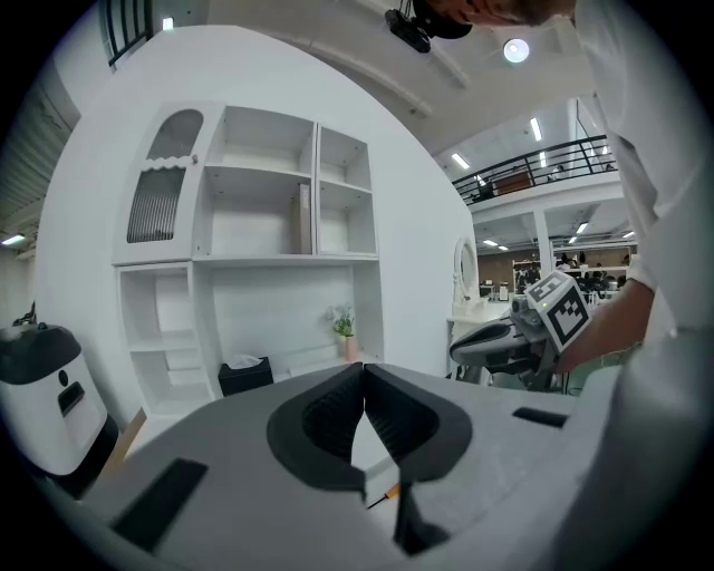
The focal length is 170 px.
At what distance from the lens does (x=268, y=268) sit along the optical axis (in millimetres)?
705

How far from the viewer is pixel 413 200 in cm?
123.9

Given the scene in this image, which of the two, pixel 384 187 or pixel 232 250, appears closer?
pixel 232 250

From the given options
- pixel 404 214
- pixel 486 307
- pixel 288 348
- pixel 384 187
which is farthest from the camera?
pixel 486 307

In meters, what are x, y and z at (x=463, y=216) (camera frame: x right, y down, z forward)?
(1.326, -0.840, 1.855)

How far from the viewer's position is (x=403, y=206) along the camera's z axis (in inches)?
45.70

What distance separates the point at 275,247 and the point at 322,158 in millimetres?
574

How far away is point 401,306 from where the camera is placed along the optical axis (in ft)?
3.634

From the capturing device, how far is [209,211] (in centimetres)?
49.4

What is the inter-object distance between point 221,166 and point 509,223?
5262 millimetres

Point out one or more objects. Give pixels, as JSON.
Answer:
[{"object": "screwdriver", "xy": [392, 491]}]

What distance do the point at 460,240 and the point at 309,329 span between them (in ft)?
5.884

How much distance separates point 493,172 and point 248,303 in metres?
5.330

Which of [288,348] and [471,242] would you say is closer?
[288,348]

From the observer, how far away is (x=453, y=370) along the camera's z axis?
1587 mm

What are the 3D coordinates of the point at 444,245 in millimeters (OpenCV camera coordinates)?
(825, -358, 1500)

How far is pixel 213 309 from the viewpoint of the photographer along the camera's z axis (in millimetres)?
557

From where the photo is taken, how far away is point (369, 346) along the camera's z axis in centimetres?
83.4
